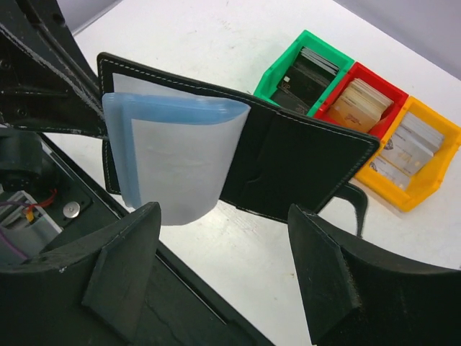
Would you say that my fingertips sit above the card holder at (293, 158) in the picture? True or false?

False

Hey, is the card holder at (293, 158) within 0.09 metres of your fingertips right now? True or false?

True

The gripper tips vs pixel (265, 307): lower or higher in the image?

Higher

